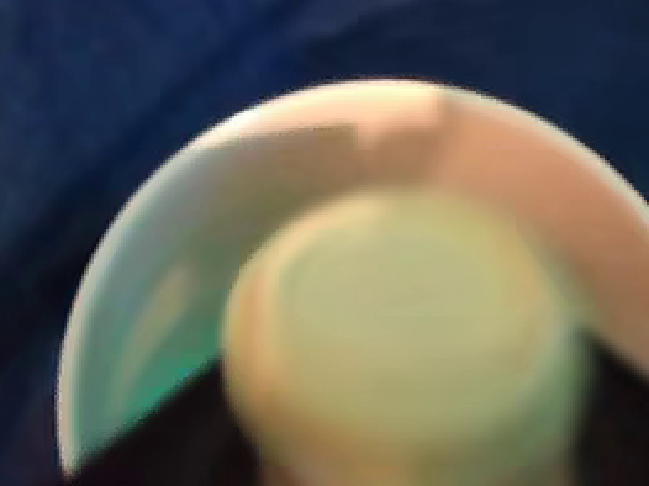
**Question:** I'm checking: the coffee cup at (124, 287) further than 30 centimetres from the camera? (Y/N)
**Answer:** N.

**Question:** Find the distance between the cream-beige capsule at (403, 349) and the camera. [cm] Roughly is fine. Reply in plain English.
**Answer:** Measured from the camera, the cream-beige capsule at (403, 349) is 11 centimetres away.

**Question:** Give me the depth of the spot at (489, 13). [cm] Roughly is fine. Reply in plain English.
**Answer:** The spot at (489, 13) is at a depth of 23 centimetres.

**Question:** Let me know the depth of the spot at (460, 349). [cm] Roughly is fine. Reply in plain English.
**Answer:** The camera is separated from the spot at (460, 349) by 11 centimetres.

**Question:** How far is the spot at (28, 272) from me, looking through this camera? [cm] Roughly is fine. Reply in plain English.
**Answer:** Seen from the camera, the spot at (28, 272) lies at a depth of 18 centimetres.

**Question:** Is the spot at (8, 467) out past 10 centimetres from the camera? (Y/N)
**Answer:** Y.

**Question:** Range to the spot at (50, 395)? [cm] Roughly is fine. Reply in plain English.
**Answer:** Relative to the camera, the spot at (50, 395) sits at a depth of 20 centimetres.

